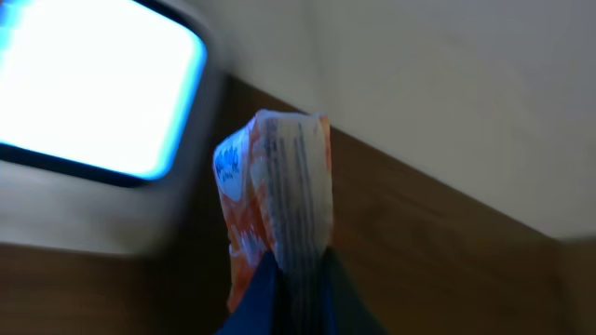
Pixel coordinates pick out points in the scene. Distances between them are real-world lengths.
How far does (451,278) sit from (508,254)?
18.6 cm

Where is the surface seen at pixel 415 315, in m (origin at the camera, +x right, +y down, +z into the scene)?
(0.121, 0.150, 0.301)

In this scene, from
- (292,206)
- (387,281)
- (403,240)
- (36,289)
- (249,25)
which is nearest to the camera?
(292,206)

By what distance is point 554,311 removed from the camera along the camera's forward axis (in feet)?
1.640

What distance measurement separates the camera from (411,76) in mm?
241

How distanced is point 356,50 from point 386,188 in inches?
6.61

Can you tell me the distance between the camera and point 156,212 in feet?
0.622

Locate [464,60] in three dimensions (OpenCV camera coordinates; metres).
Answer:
(0.126, -0.079, 0.223)

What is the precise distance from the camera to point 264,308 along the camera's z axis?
0.203 ft

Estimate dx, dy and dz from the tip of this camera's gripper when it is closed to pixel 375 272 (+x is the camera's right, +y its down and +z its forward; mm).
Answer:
(77, 66, 192)

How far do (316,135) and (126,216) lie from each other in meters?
0.149

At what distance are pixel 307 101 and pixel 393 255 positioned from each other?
178mm

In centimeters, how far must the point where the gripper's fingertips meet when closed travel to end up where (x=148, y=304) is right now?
12.3

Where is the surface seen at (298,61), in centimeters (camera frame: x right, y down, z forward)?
(0.3, -8.2, 23.7)

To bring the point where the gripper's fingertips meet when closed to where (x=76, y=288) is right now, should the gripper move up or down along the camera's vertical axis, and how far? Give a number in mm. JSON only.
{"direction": "down", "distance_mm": 29}

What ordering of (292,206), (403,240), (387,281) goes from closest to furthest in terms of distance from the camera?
(292,206) → (387,281) → (403,240)

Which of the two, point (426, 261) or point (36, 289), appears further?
point (426, 261)

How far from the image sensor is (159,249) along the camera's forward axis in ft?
0.607

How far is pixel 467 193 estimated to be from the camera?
430mm

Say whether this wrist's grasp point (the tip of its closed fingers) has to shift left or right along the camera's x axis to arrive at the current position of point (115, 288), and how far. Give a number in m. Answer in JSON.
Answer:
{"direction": "left", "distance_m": 0.100}

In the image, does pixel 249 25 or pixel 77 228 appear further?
pixel 249 25

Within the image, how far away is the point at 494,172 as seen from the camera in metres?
0.370

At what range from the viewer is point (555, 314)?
500mm

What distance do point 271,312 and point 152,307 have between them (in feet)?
0.479

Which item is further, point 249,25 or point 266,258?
point 249,25

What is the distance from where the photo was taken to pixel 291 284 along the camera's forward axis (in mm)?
78

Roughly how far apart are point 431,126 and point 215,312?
9.89 inches
